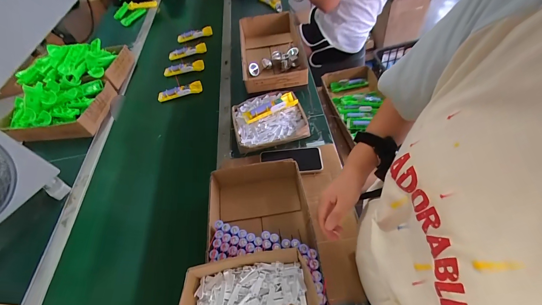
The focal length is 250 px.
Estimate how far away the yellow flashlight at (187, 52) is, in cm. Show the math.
Opposite edges: (168, 56), (206, 46)
Real size ≈ 17.7 cm
Size in pixels = √((206 − 168)² + (56 − 46)²) = 39 px
Distance = focal length × real size / size in pixels = 250 × 17.7 / 39 = 113.5 cm
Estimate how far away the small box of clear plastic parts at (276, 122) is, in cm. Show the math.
Opposite edges: (234, 129), (304, 111)
Real size ≈ 21.3 cm
Size in pixels = √((304 − 234)² + (129 − 111)²) = 72 px
Distance = focal length × real size / size in pixels = 250 × 21.3 / 72 = 74.0 cm
